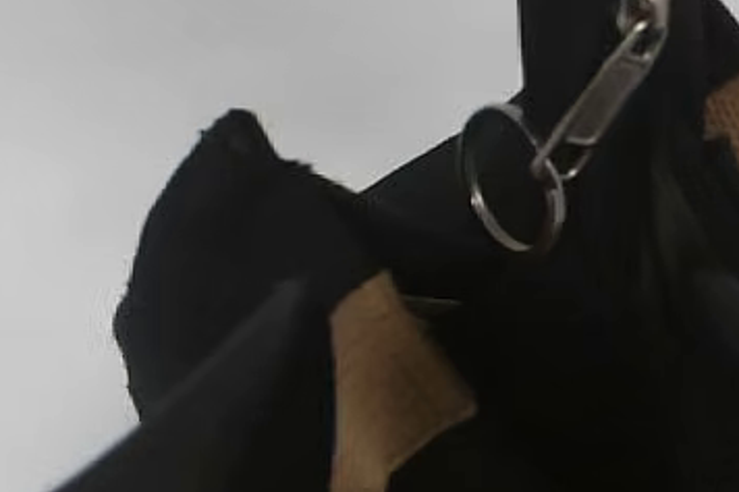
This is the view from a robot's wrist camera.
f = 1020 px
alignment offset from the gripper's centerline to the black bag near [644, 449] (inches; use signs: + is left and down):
-0.8, 1.3
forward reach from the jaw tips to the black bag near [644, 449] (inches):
0.9
